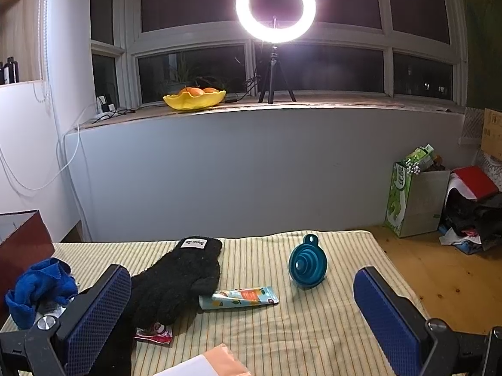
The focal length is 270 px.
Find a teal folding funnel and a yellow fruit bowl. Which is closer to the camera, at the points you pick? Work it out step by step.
Teal folding funnel: pixel (304, 263), depth: about 36.4 cm
Yellow fruit bowl: pixel (194, 99), depth: about 75.9 cm
Compare the depths: 36.4 < 75.9
Closer: teal folding funnel
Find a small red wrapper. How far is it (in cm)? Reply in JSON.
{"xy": [153, 335], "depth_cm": 28.3}
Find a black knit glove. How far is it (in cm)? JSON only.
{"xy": [175, 285], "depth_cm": 32.8}
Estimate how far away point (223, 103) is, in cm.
89.2
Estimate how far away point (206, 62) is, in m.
1.375
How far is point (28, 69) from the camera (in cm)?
61.8
